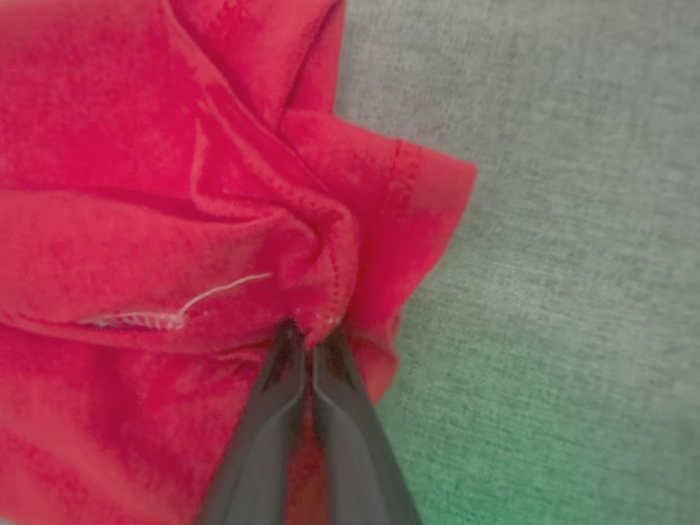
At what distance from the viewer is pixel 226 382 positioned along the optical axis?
9.2 cm

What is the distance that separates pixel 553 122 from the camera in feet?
0.344

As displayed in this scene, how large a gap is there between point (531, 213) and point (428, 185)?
0.096ft

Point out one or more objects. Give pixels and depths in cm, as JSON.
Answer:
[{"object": "bunched red hem", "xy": [316, 266], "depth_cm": 8.6}]

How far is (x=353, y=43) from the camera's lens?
110 mm

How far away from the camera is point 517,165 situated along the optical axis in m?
0.104

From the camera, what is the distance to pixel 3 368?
0.094 m

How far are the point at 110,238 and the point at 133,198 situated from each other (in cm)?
1.2

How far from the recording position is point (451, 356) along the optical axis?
0.326 feet

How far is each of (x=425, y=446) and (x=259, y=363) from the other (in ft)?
0.142

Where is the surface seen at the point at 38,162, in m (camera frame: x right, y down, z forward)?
(-0.084, -0.027, 0.098)

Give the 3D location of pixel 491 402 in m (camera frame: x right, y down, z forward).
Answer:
(0.032, 0.032, 0.098)

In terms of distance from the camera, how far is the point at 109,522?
0.093 metres

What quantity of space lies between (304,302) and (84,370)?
2.38 inches

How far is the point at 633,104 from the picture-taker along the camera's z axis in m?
0.105
